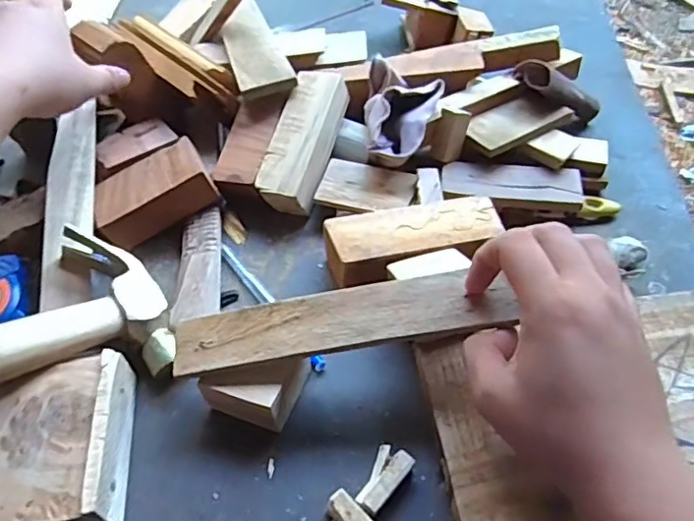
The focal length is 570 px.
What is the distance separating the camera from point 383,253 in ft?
1.28

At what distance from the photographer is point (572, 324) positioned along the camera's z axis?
262 mm

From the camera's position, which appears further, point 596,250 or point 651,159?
point 651,159

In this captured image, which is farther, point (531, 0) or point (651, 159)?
point (531, 0)

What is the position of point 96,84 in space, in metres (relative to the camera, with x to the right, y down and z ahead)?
(-0.184, -0.130, 0.417)

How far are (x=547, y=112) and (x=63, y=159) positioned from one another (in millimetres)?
390

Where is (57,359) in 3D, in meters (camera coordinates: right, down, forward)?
(-0.178, 0.061, 0.350)

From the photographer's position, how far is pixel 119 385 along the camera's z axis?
0.34 metres

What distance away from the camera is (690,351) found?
354 millimetres

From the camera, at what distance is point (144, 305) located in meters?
0.38

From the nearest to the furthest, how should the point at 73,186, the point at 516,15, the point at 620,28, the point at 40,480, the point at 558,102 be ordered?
the point at 40,480
the point at 73,186
the point at 558,102
the point at 516,15
the point at 620,28

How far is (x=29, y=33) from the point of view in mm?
364

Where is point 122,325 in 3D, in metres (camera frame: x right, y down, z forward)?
(-0.145, 0.042, 0.367)

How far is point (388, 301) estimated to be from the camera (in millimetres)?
333

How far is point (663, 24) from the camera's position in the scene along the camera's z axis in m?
2.01

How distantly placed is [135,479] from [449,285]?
0.721 ft

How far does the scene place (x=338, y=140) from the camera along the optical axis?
1.613ft

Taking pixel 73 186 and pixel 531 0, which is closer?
pixel 73 186

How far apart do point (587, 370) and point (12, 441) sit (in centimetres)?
30.8

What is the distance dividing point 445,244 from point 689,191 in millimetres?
1400

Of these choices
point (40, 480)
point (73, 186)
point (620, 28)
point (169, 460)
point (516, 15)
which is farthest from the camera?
point (620, 28)

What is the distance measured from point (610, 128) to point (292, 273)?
32.4 cm

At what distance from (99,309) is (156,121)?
20.3 cm
